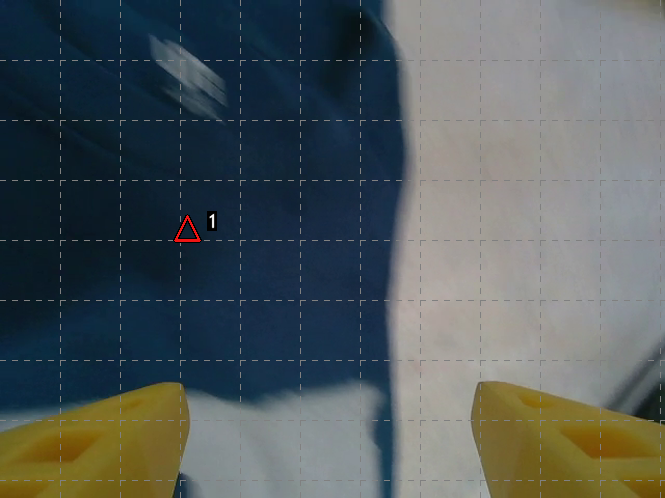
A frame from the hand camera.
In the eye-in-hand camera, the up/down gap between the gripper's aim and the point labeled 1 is 8 mm up.
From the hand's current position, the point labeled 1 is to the left.
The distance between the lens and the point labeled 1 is 165 mm.
